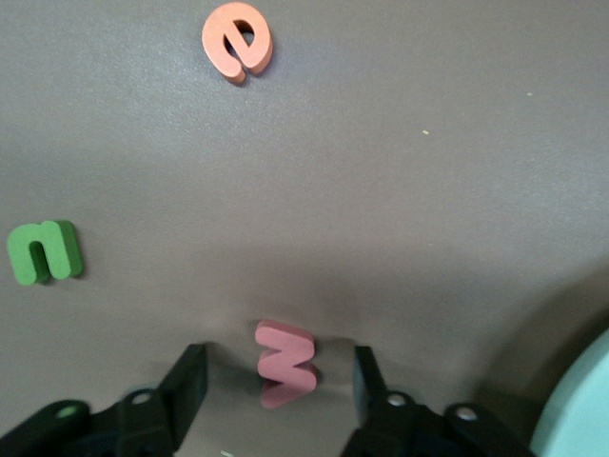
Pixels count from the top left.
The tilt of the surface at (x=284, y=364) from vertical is 88 degrees.
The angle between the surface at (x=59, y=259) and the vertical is 88 degrees.
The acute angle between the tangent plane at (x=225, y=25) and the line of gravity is 88 degrees.
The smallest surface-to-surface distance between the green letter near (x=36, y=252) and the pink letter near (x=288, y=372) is 7.6 cm.
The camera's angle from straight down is 6 degrees.
